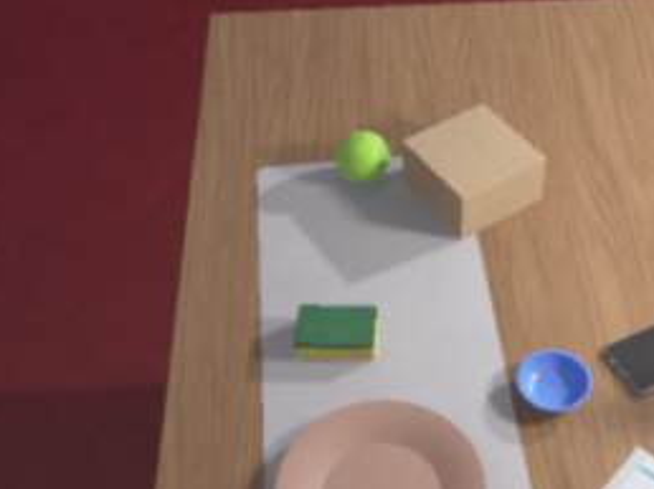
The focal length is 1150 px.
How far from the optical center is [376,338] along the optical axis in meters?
1.254

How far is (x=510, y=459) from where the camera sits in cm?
115.0

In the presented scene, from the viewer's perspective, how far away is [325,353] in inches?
48.96

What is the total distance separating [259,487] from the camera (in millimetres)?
1151

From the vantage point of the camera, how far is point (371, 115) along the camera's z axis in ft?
5.016

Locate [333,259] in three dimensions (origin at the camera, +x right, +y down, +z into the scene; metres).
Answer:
(0.008, 0.018, 1.353)

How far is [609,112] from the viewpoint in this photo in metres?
1.503

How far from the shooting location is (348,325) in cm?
124.9

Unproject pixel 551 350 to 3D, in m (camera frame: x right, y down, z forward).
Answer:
(0.239, 0.114, 1.212)

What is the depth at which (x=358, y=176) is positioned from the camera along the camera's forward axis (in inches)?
55.35

